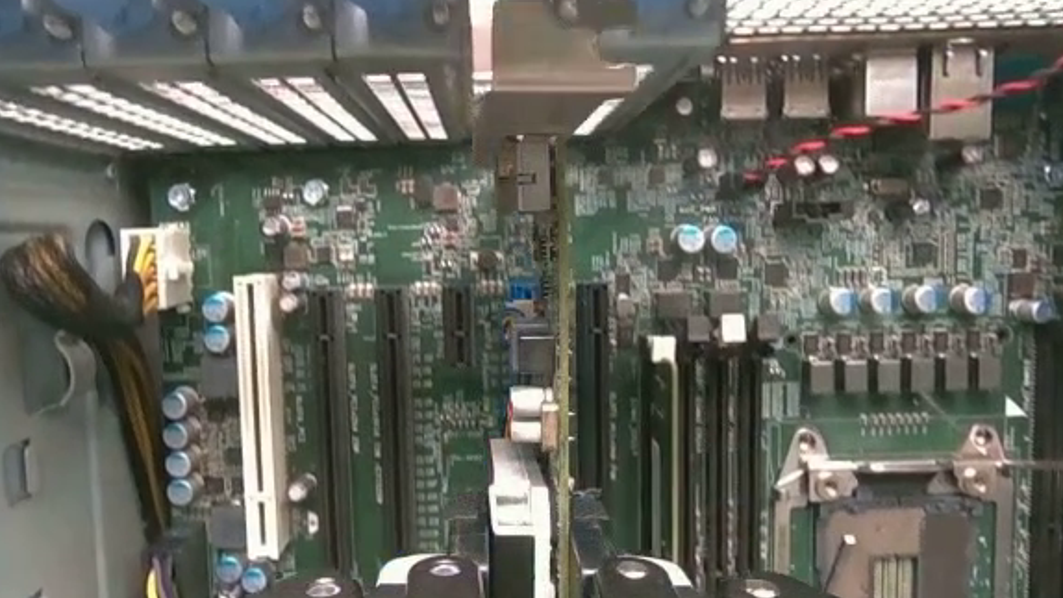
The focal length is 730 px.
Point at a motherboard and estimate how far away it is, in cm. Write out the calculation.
Pixel: (802, 356)
Edge pixels: (171, 314), (1031, 384)
Size in pixels = sqrt((1031 - 171)^2 + (384 - 314)^2) = 863 px
Actual size: about 27.2 cm
Distance = focal length * actual size / size in pixels = 730 * 27.2 / 863 = 23.0 cm
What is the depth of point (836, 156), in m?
0.222
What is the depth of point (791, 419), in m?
0.229
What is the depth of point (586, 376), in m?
0.222
